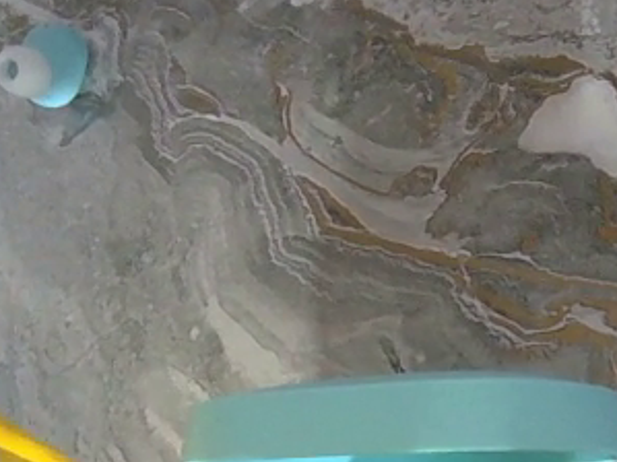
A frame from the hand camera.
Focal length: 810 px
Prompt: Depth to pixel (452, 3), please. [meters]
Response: Roughly 0.169 m.

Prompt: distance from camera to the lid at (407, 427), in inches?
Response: Maybe 3.4 in.

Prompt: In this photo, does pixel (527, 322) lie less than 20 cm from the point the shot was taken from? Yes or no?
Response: Yes.

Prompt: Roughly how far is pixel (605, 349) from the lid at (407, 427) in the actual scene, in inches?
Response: It's about 2.2 in.

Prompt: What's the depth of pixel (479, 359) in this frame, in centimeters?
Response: It's 13.8 cm away.

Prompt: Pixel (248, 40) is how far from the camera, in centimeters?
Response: Roughly 19.8 cm.

